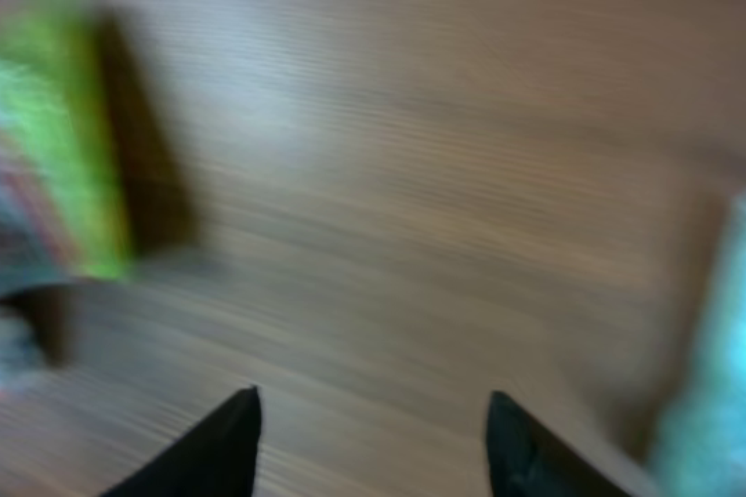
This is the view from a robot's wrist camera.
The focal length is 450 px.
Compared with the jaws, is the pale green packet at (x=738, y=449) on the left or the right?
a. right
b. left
a. right
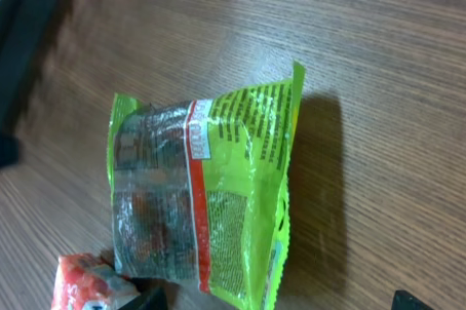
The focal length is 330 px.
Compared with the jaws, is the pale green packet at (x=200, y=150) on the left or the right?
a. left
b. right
a. left
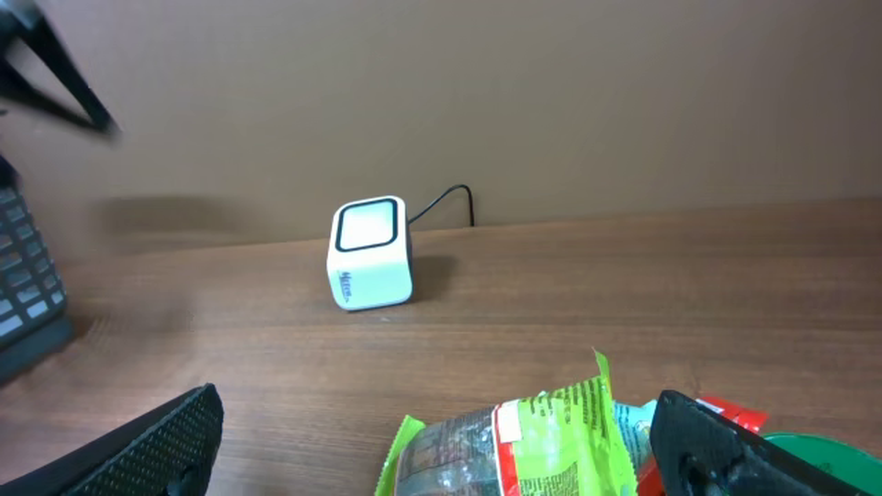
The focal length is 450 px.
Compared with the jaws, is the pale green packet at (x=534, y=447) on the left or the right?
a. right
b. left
a. right
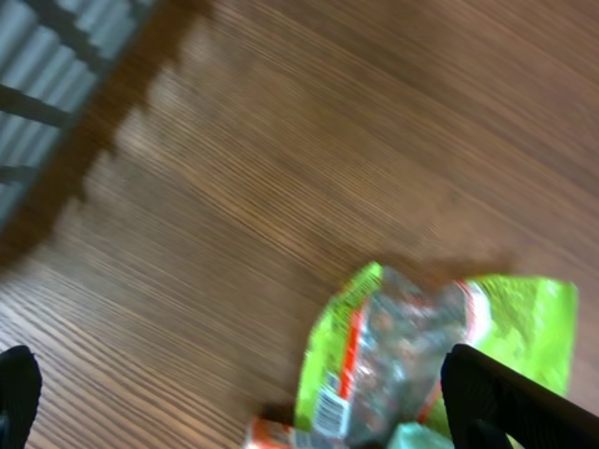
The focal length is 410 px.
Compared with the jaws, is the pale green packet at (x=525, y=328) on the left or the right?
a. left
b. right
b. right
